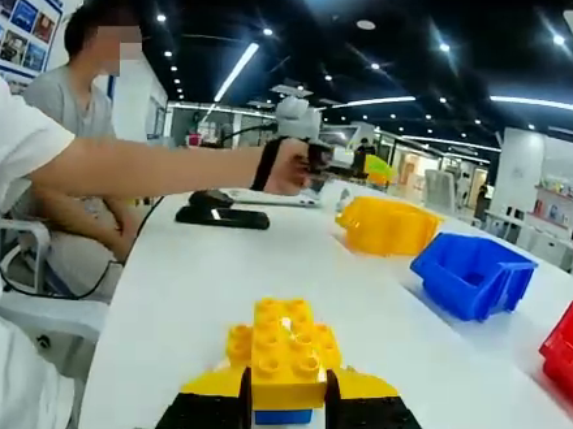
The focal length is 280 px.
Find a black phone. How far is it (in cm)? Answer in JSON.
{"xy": [223, 217], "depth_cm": 48.1}
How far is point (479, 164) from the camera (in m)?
4.27
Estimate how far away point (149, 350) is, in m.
0.17
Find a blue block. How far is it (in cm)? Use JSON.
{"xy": [301, 416], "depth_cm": 13.2}
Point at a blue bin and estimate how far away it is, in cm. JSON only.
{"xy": [474, 277], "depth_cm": 35.5}
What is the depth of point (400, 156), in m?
4.69
